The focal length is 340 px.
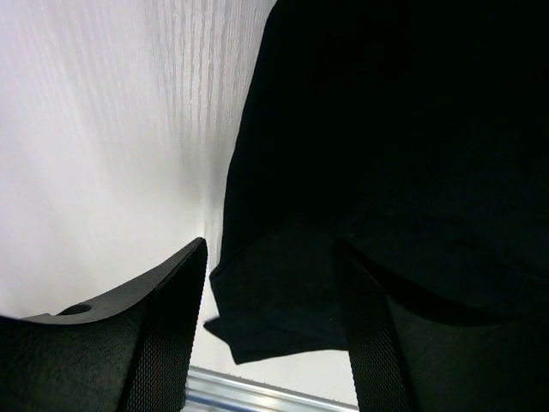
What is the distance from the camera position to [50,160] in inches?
6.45

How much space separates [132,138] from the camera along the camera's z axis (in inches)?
5.76

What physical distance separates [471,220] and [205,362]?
235mm

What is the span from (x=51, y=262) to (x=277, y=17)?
0.216m

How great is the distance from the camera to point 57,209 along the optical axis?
0.613 ft

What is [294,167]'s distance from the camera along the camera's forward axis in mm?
137

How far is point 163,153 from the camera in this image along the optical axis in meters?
0.148

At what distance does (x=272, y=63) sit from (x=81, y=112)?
8.8cm

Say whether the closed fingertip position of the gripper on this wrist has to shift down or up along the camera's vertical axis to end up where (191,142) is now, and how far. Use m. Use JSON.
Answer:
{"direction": "up", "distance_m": 0.046}

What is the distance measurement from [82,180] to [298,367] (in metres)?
0.199

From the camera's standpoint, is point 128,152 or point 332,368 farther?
point 332,368

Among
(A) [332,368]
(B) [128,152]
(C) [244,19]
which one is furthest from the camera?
(A) [332,368]

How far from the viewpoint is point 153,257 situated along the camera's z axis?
0.652ft

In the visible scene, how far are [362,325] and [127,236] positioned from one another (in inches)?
5.57

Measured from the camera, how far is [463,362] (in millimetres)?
54

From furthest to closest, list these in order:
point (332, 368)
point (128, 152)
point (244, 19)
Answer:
1. point (332, 368)
2. point (128, 152)
3. point (244, 19)

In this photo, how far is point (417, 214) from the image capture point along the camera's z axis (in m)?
0.143

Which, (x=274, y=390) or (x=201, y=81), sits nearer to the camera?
(x=201, y=81)

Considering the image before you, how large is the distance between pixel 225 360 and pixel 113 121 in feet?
0.678

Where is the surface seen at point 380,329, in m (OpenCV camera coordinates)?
(0.028, 0.032, 0.089)

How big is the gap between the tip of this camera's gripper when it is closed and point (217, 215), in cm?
3.4

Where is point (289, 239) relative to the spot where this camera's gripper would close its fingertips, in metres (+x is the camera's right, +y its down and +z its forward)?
(0.010, -0.003, 0.014)

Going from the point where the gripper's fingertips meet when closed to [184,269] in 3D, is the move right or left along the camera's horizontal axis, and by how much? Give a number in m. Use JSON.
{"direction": "left", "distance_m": 0.027}

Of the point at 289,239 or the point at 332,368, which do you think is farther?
the point at 332,368

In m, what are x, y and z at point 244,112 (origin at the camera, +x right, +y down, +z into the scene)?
(-0.011, -0.036, 0.127)

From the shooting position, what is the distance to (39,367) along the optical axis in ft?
0.160

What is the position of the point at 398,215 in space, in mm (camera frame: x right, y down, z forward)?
(53, 3, 146)
